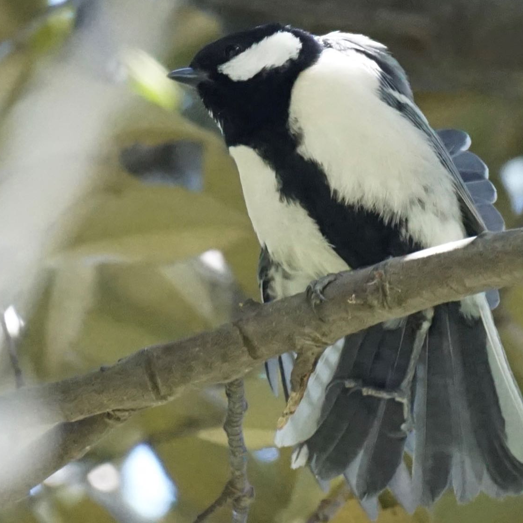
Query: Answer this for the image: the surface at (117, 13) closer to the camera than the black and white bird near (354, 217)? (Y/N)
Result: N
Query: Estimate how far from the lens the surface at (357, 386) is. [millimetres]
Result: approx. 447 mm
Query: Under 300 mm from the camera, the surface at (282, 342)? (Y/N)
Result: N
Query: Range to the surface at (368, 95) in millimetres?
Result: approx. 437 mm
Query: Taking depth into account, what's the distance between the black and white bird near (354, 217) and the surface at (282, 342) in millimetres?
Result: approx. 74 mm
